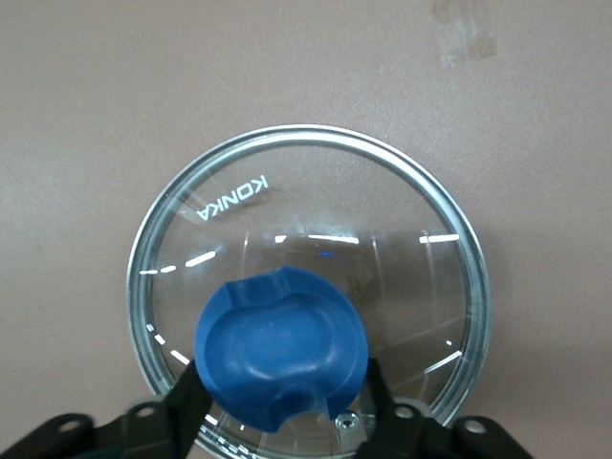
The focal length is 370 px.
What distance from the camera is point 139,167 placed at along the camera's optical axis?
0.186 metres

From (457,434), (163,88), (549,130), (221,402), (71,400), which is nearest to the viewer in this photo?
(457,434)

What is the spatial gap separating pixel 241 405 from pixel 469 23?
0.183 metres

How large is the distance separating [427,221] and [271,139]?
82 millimetres

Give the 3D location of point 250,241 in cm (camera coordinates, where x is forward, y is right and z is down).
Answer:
(18.1, -2.9, 0.4)

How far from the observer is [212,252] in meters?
0.184

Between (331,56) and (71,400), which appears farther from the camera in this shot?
(71,400)

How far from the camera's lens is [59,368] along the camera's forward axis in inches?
7.90

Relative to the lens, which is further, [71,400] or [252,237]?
[71,400]

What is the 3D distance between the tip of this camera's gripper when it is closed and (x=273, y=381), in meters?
0.035

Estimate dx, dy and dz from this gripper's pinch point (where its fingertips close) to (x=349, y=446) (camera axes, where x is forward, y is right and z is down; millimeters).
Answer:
(17, 30, 42)

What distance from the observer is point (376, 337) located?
176 mm

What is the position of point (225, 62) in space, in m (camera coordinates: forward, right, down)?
(0.176, -0.040, -0.082)

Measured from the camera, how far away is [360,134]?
0.170m

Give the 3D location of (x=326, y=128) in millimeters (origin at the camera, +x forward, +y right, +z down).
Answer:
(172, 8, -49)

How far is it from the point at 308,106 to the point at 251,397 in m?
0.126

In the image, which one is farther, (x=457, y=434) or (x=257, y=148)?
(x=257, y=148)

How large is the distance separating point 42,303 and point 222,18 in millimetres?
176

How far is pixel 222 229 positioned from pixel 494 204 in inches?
5.03

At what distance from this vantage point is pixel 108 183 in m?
0.189

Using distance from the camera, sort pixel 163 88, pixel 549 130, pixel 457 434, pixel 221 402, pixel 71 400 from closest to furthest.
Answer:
pixel 457 434, pixel 221 402, pixel 549 130, pixel 163 88, pixel 71 400

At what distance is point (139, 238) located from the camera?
0.181 m

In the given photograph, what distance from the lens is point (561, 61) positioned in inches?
6.23

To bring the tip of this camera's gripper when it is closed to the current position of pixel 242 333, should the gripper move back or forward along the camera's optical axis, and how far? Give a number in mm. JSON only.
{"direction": "back", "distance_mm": 34}

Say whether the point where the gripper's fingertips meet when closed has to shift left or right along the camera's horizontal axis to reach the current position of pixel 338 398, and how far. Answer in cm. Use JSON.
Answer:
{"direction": "right", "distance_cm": 2.0}

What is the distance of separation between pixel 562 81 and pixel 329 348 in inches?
5.91

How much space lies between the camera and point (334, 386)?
5.05 inches
